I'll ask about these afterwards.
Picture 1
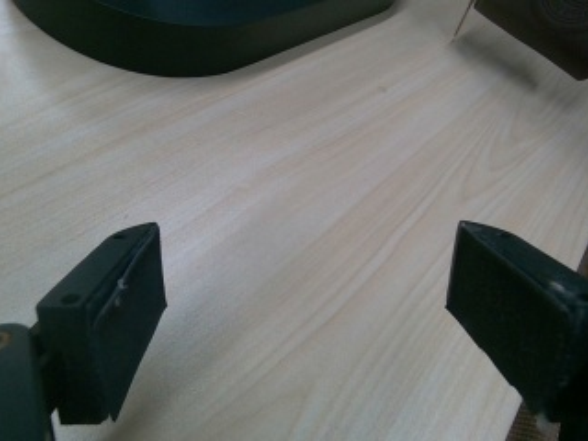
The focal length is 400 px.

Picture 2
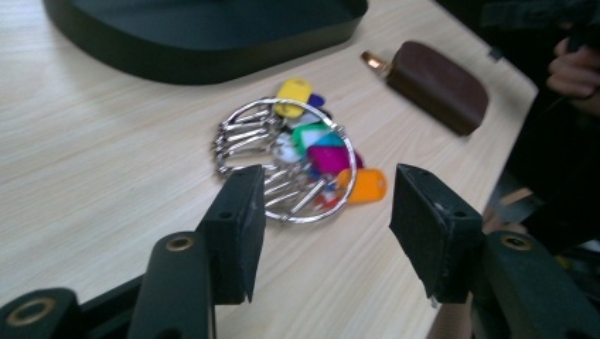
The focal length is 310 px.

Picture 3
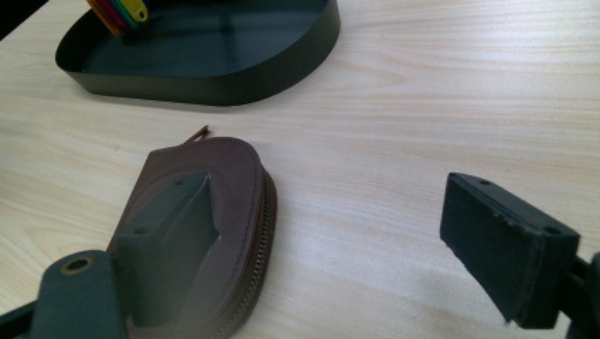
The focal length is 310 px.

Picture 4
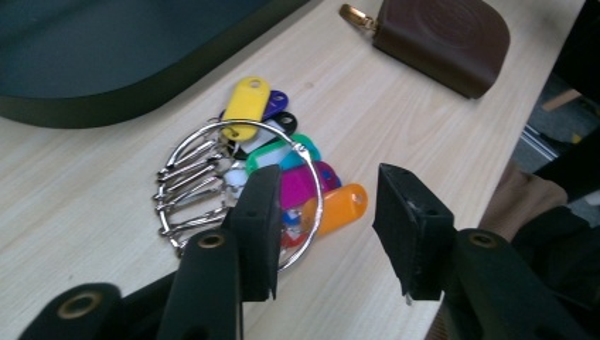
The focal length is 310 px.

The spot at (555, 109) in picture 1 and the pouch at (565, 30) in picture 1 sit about 6.7 centimeters from each other.
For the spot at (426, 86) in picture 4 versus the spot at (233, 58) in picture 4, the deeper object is the spot at (426, 86) in picture 4.
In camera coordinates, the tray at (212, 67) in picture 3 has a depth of 26.4 centimeters.
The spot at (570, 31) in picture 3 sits 18.3 centimeters from the camera.
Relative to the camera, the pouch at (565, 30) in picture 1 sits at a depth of 27.3 centimeters.
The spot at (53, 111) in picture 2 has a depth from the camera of 15.7 centimeters.
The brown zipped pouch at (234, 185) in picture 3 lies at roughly 15.7 centimeters from the camera.
